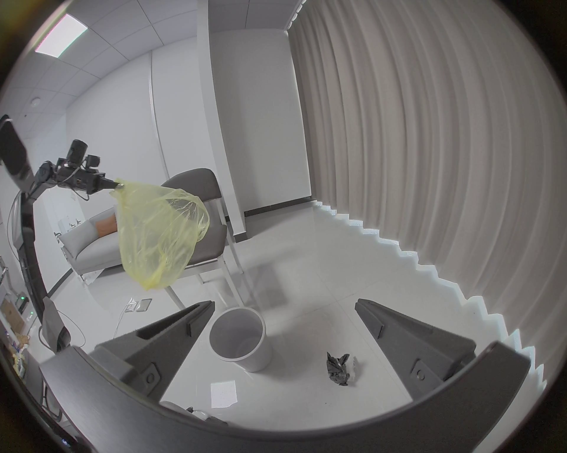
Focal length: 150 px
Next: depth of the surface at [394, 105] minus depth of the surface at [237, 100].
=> -0.95 meters
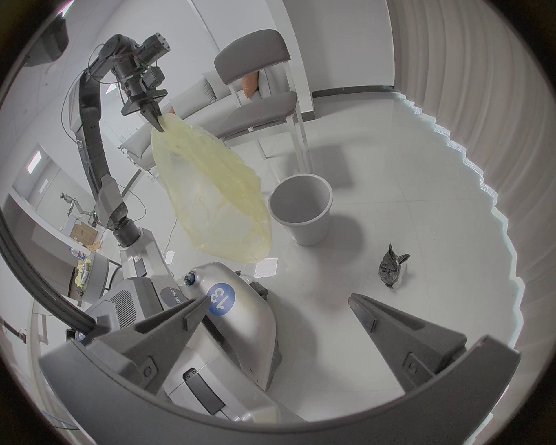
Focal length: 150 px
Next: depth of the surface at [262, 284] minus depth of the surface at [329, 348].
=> 0.21 meters
